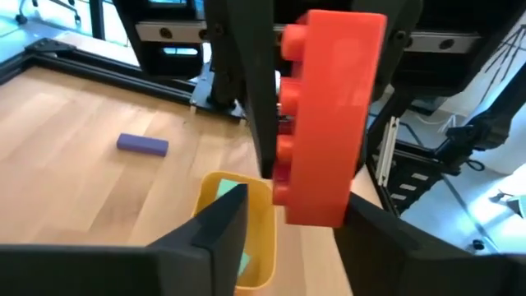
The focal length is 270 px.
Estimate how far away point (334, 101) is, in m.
0.077
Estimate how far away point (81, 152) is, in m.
0.402
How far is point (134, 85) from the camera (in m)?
0.542
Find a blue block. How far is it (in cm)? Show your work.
Position in the image: (132, 143)
Opposite edges: (118, 140), (167, 148)
Size in pixels = √((167 − 118)² + (148 − 140)²) = 50 px
Actual size ≈ 7.7 cm
Distance from the camera = focal length × actual size ÷ size in pixels = 270 × 7.7 ÷ 50 = 41.6 cm
